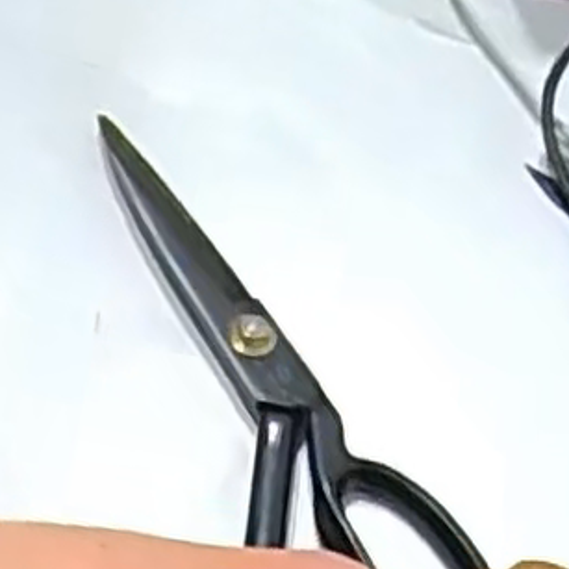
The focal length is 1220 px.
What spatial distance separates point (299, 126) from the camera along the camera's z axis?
1.572 feet

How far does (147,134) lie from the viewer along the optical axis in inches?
19.00

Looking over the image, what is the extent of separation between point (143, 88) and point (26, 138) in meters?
0.053

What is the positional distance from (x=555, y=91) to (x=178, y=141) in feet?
0.486

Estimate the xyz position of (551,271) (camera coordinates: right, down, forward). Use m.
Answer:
(0.095, -0.005, 0.443)

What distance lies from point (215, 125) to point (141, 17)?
6.3 cm

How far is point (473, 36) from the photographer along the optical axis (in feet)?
1.710

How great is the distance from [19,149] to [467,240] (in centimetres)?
17.7

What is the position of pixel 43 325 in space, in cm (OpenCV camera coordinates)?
(-8.6, 1.4, 43.2)

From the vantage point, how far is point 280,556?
0.764 feet

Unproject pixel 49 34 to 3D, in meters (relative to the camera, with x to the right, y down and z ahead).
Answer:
(-0.100, -0.106, 0.504)

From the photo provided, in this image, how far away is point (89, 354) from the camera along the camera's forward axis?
0.424 m

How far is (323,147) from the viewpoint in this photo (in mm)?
473

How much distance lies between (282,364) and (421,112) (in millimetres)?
138

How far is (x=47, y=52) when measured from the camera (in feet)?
1.637

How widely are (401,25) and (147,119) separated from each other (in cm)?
11.6

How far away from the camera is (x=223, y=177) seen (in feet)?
1.559

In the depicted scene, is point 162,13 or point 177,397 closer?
point 177,397

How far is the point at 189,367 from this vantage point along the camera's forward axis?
16.04 inches
